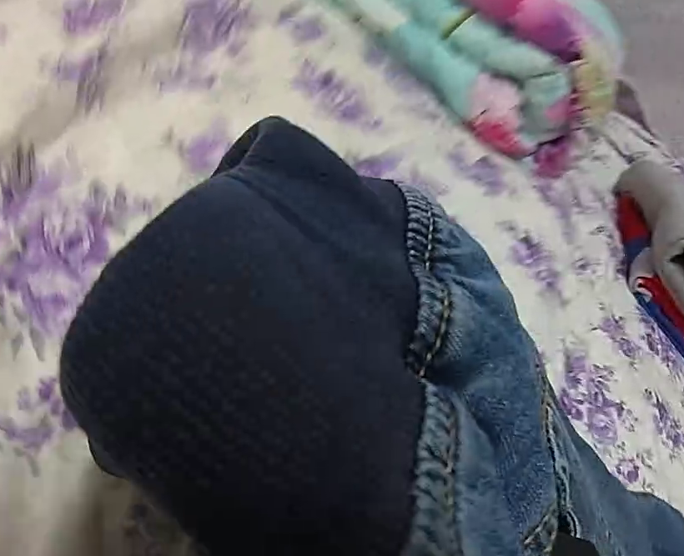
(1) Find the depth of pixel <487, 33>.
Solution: The depth is 33.9 centimetres.
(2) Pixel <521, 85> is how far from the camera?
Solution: The camera is 34.7 centimetres from pixel <521, 85>.
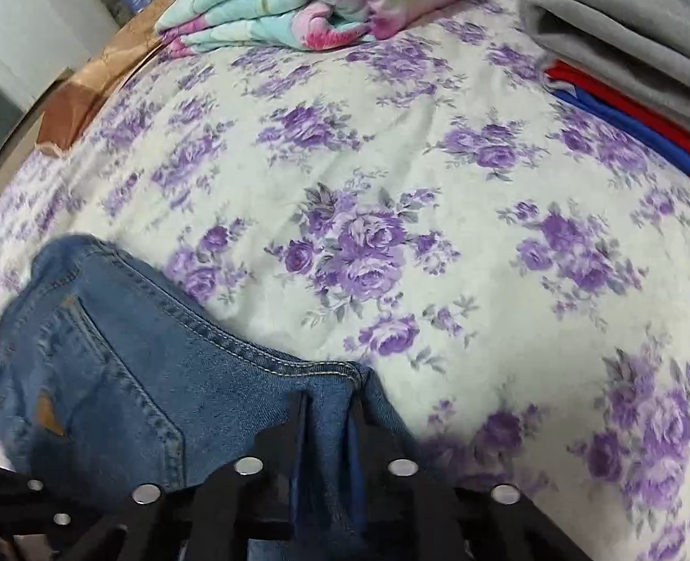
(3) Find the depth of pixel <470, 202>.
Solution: The depth is 15.3 centimetres.
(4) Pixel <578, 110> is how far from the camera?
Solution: The camera is 16.4 centimetres from pixel <578, 110>.
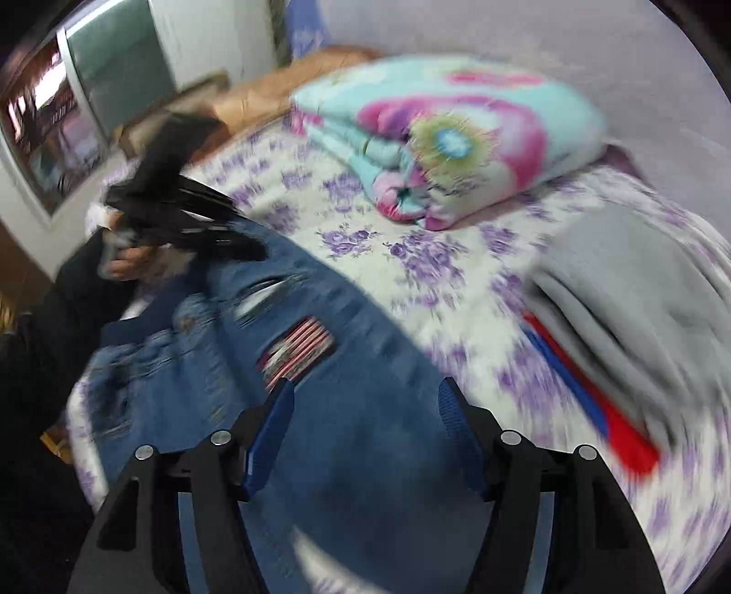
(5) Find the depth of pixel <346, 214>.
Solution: The depth is 29.5 centimetres.
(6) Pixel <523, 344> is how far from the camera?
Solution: The camera is 21.5 centimetres from pixel <523, 344>.
